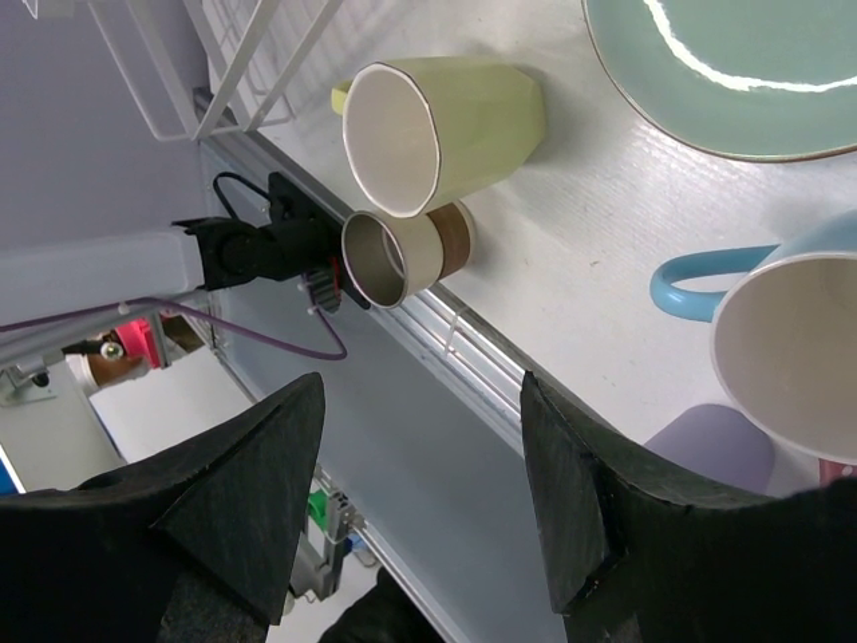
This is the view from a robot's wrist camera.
<question>Relative to my gripper, is the light blue mug at pixel [784, 324] on the left or the right?</question>
<answer>right</answer>
<question>Give me the fingertip distance to the yellow mug at pixel [435, 127].</question>
<answer>6.3 inches</answer>
<question>Checking: how far is the light blue mug at pixel [784, 324] from my camera right now?</question>
<answer>9.0 inches</answer>
